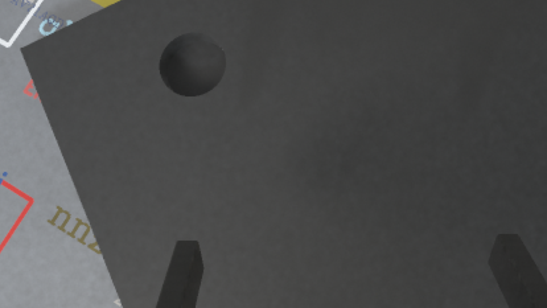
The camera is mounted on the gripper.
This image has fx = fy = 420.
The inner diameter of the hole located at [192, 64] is 2.2 cm.
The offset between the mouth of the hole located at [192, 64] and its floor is 0.7 cm.
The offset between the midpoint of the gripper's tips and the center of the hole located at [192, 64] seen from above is 7.3 cm.
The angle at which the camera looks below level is 80°.
